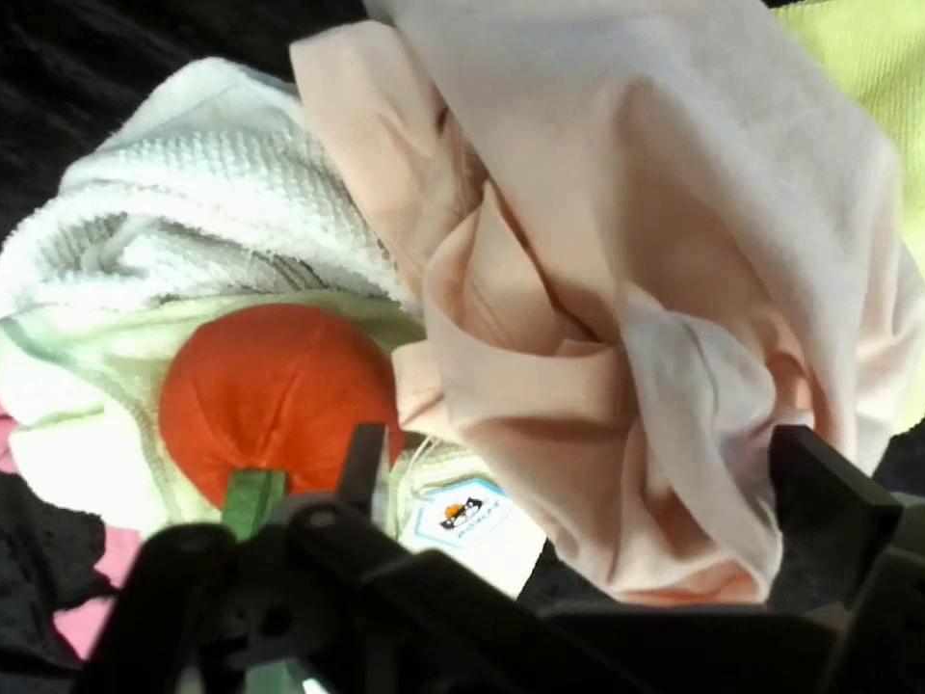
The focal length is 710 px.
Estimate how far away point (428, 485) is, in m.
0.252
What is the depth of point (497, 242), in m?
0.186
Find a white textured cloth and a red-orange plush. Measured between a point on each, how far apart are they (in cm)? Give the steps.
White textured cloth: at (205, 199), depth ≈ 21.3 cm
Red-orange plush: at (277, 379), depth ≈ 20.9 cm
Gap in the image plane ≈ 5.9 cm
Depth gap = 21.3 − 20.9 = 0.4 cm
Total distance = √(gap in the image plane² + depth gap²) = √(5.9² + 0.4²) = 5.9 cm
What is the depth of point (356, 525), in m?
0.113
